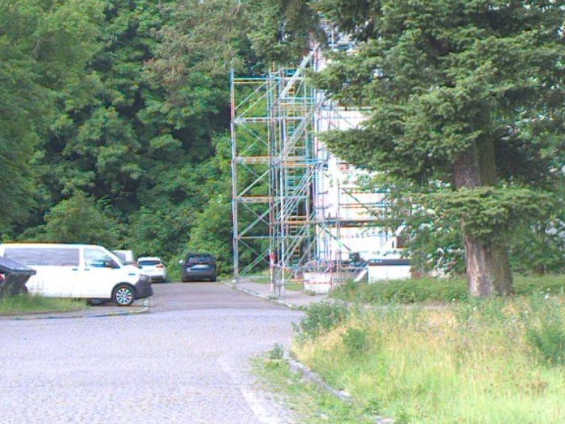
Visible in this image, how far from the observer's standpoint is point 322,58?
47.9 meters

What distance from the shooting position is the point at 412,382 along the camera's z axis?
2817cm

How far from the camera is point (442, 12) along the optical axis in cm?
4518

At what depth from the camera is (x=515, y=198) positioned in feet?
150

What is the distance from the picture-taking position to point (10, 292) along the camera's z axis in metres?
73.4

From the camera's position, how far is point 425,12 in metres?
45.2
